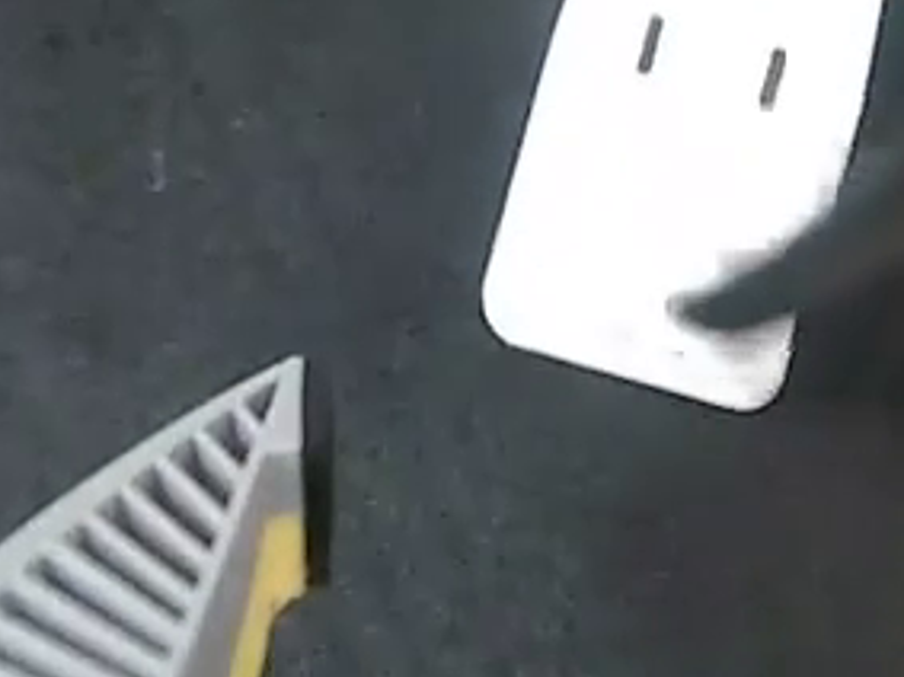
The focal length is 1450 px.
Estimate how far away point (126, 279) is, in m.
0.161
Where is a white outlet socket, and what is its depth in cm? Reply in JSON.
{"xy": [691, 167], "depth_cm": 13.4}
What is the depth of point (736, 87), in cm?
13.4
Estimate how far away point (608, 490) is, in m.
0.157
